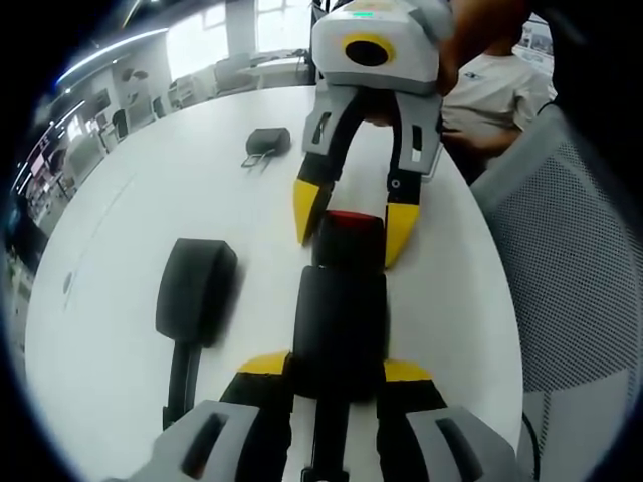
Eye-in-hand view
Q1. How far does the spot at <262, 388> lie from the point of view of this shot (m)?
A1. 0.073

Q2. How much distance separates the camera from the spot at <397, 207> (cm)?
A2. 13.8

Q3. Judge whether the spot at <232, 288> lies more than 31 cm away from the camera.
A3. No.

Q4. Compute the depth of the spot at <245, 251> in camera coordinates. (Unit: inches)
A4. 6.5

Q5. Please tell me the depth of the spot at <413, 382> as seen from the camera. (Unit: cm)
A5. 7.8

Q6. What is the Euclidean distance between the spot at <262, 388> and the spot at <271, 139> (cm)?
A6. 25.9

